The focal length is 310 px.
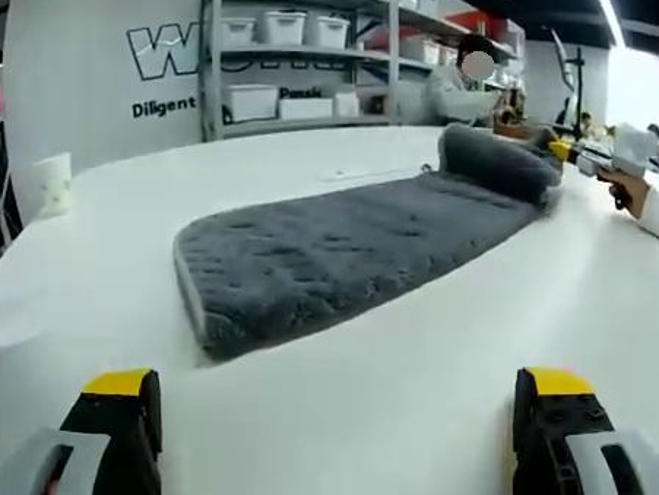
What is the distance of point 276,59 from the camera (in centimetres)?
234.4

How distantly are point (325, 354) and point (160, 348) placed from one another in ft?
0.282

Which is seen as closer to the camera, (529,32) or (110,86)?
(110,86)

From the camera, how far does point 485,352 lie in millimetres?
134

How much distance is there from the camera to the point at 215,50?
1529 millimetres

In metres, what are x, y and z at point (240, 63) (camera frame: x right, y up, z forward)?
(-0.755, 1.532, 2.190)

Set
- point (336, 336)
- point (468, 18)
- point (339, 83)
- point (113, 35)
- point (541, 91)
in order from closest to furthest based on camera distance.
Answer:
point (336, 336) < point (113, 35) < point (339, 83) < point (468, 18) < point (541, 91)

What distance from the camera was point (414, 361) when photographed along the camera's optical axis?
5.27 inches

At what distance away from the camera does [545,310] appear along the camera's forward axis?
0.156 meters

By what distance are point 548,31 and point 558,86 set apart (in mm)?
1130

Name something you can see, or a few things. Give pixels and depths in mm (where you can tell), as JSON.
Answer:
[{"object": "white tabletop", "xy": [344, 457], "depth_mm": 92}, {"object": "towel", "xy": [351, 253]}]

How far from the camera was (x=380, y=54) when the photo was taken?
2.175 meters

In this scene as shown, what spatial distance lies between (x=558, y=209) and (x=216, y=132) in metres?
1.924

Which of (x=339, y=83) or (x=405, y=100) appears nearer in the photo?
(x=405, y=100)

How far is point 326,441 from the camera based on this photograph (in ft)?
0.323

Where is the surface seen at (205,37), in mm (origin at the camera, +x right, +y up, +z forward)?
(-994, 1650, 1893)

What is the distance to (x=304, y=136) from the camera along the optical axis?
0.883 m

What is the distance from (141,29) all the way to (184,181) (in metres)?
2.300
